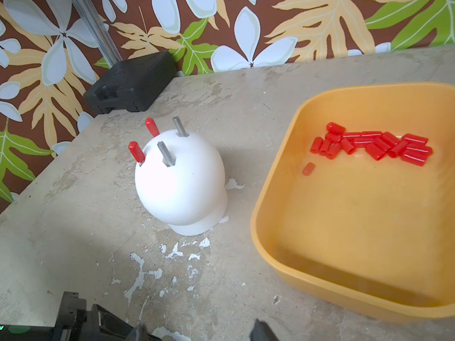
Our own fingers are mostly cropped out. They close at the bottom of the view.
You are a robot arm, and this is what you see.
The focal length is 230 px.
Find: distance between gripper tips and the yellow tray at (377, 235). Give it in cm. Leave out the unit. 23.5
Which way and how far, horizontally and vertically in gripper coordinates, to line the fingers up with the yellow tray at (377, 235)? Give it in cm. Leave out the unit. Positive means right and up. 18.2, -4.7
